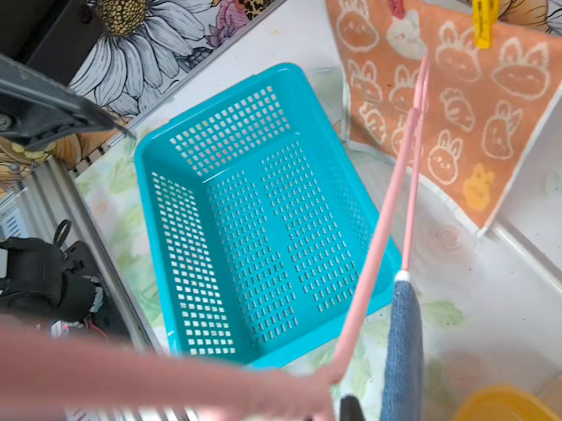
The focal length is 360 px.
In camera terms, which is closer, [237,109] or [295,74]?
[295,74]

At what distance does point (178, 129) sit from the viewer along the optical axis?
54.4 centimetres

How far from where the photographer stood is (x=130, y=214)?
0.64 m

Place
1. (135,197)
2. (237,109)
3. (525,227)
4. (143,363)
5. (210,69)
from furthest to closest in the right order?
1. (210,69)
2. (135,197)
3. (237,109)
4. (525,227)
5. (143,363)

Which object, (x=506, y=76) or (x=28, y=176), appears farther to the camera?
(x=28, y=176)

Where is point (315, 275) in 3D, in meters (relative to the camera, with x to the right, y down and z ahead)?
(0.049, 0.081, 0.488)

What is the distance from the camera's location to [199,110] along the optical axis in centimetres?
53.6

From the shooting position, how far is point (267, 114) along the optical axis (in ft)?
1.84

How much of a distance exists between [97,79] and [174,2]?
19.0 cm

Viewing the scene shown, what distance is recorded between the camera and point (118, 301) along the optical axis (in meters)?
0.58

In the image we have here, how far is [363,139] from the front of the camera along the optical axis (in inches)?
20.94

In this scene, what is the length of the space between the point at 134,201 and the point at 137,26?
293mm

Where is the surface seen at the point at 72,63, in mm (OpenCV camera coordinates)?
(-101, -68, 196)

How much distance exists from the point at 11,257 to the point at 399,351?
480 millimetres

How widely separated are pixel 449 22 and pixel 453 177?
20.1cm

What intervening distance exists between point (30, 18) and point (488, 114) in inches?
14.57

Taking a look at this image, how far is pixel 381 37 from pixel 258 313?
35.0 centimetres

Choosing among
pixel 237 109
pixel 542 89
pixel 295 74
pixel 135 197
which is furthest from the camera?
pixel 135 197

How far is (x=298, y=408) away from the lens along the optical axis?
0.07m

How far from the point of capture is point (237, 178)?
592mm

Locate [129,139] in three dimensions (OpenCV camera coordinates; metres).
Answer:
(-0.269, -0.120, 0.708)

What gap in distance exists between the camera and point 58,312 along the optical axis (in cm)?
52.8

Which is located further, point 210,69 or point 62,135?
point 210,69
